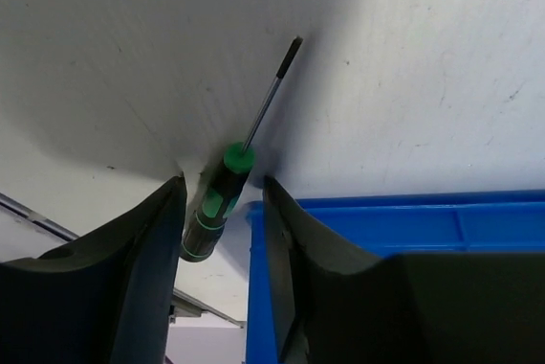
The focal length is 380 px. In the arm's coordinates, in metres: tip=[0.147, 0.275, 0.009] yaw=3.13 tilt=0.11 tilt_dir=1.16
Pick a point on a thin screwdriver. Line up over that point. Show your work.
Thin screwdriver: at (215, 206)
Where the gripper would land: (223, 184)
Error right in the picture ≈ -0.002 m
Error up in the picture ≈ 0.003 m
Picture right, in the arm's axes = (cos(yaw), sin(yaw)) = (cos(3.13), sin(3.13)) = (-1.000, 0.012)
Picture up, in the arm's axes = (-sin(yaw), cos(yaw)) = (-0.012, -1.000)
Move = error right * picture right + error up * picture up = -0.002 * (-1.000, 0.012) + 0.003 * (-0.012, -1.000) = (0.002, -0.003) m
New position = tip + move = (0.147, 0.275) + (0.002, -0.003) = (0.149, 0.272) m
Distance to move = sqrt(0.002^2 + (-0.003)^2) = 0.004 m
Lined up already (within 0.02 m)? 0.004 < 0.02, so yes
